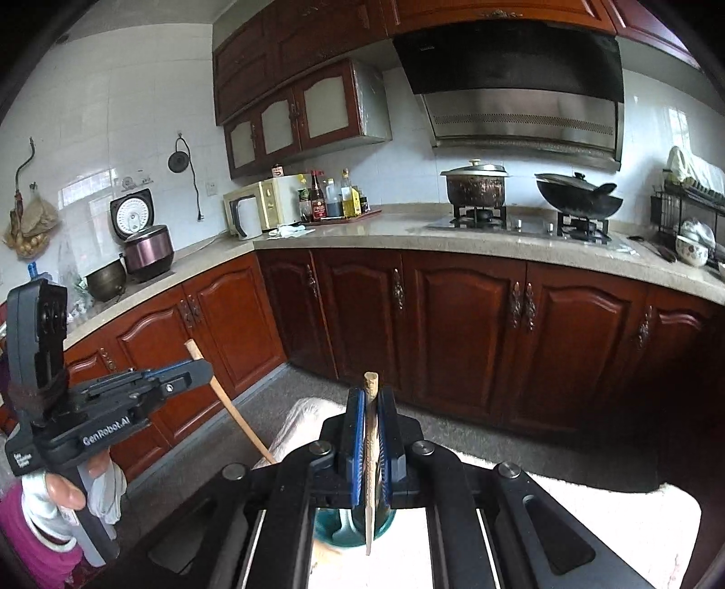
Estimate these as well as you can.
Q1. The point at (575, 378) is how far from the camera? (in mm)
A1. 717 mm

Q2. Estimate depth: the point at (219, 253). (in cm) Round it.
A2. 118 cm

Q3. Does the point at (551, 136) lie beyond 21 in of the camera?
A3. yes

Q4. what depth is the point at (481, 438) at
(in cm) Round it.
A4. 102 cm

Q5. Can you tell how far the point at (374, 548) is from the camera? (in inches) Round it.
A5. 12 in

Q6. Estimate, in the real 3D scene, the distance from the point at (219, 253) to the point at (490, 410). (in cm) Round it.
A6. 139 cm

